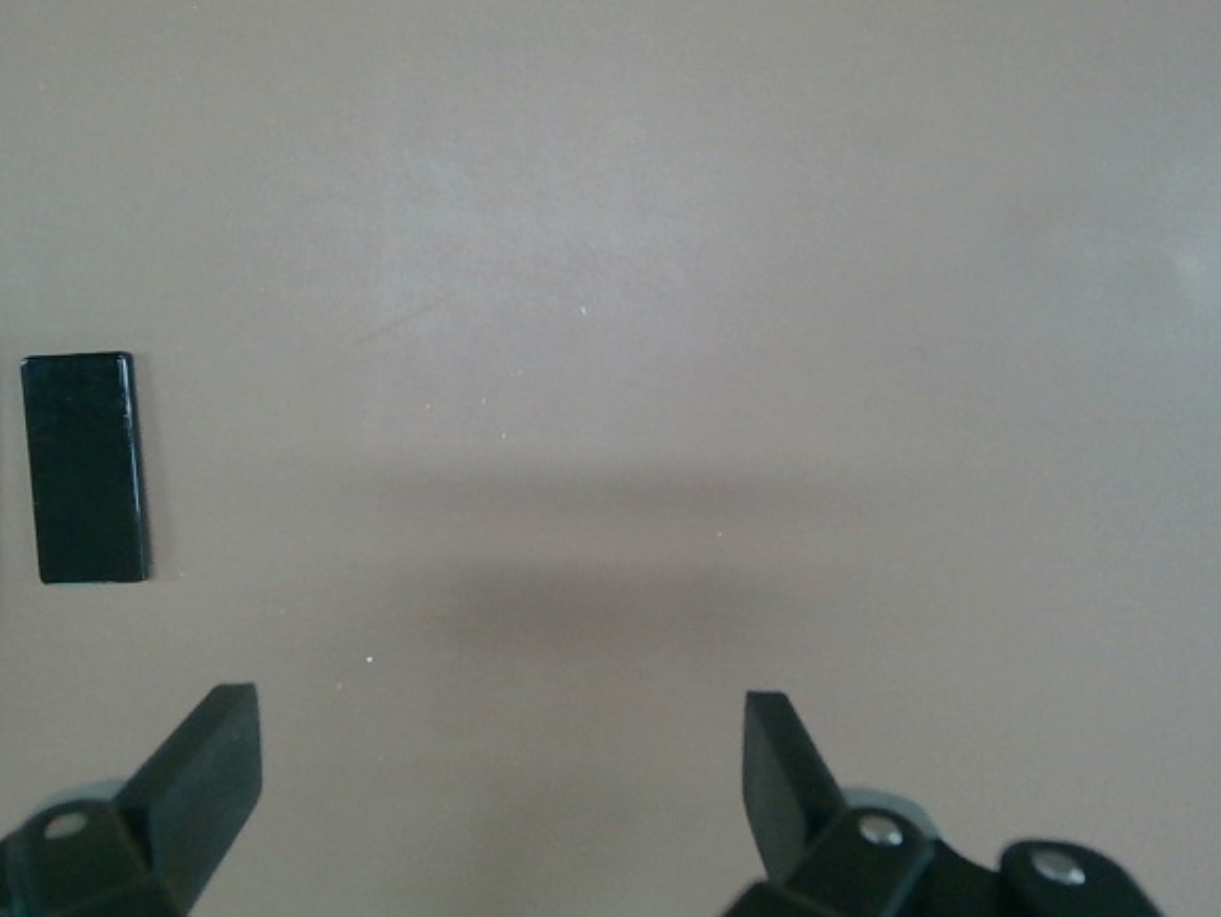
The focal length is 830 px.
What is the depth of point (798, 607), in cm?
57.6
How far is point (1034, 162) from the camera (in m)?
0.55
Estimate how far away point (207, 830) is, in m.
0.13
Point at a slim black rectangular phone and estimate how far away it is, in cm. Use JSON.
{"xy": [79, 394], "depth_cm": 55.3}
